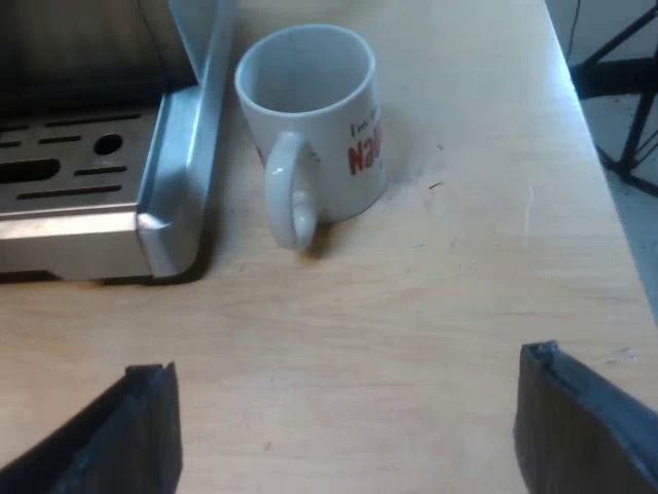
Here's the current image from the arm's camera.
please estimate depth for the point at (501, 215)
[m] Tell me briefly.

0.399m.

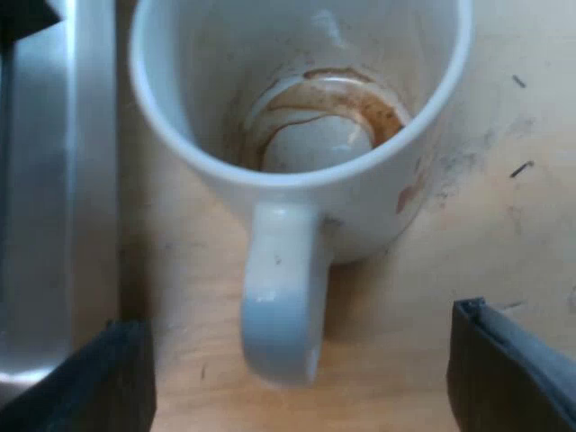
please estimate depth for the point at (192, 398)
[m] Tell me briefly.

0.203m.

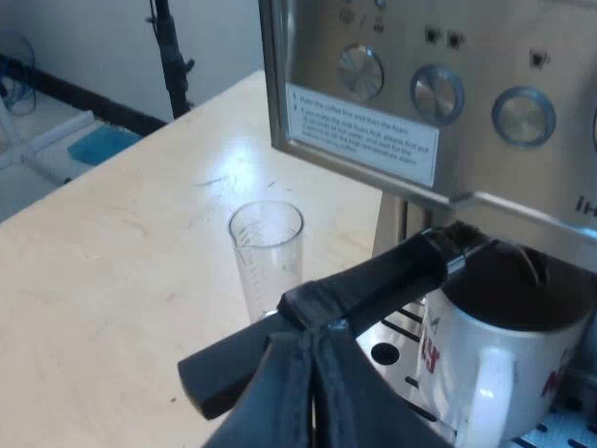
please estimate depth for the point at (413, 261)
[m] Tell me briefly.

0.248m.

